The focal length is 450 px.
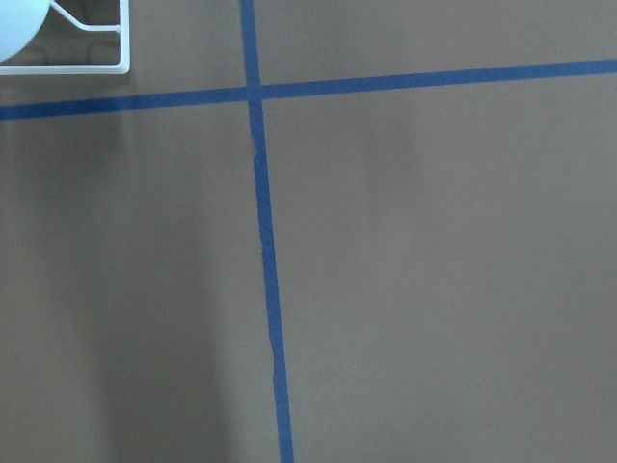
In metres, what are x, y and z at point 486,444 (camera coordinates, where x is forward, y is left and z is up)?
(0.335, -0.133, -0.161)

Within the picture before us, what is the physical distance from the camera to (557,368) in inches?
13.19

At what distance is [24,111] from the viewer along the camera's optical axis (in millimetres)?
308

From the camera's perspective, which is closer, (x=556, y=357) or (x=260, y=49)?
(x=260, y=49)

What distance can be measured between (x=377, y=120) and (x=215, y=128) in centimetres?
11.6

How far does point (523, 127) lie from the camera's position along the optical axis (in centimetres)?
32.7

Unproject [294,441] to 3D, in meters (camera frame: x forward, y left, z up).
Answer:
(0.327, 0.011, -0.155)

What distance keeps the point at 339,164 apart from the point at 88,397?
0.245 meters

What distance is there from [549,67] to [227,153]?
243 millimetres

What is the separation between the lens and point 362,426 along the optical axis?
12.96 inches

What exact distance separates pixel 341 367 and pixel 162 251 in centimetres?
15.4

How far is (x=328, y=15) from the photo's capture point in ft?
1.037

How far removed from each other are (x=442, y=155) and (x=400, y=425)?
20.1 centimetres

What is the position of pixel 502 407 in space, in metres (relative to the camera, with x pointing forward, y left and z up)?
(0.334, -0.145, -0.133)

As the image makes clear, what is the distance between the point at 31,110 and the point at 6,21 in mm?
106

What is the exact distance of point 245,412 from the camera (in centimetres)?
32.4

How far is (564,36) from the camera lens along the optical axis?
32.6 centimetres

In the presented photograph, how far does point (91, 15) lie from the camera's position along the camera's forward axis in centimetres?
30.7

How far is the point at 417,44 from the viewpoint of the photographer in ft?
1.051
